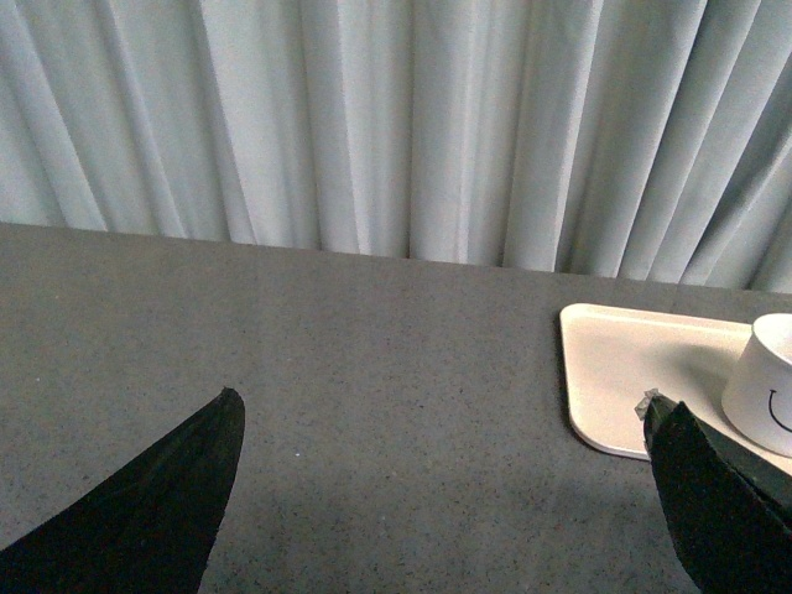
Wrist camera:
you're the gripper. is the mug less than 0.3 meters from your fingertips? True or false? False
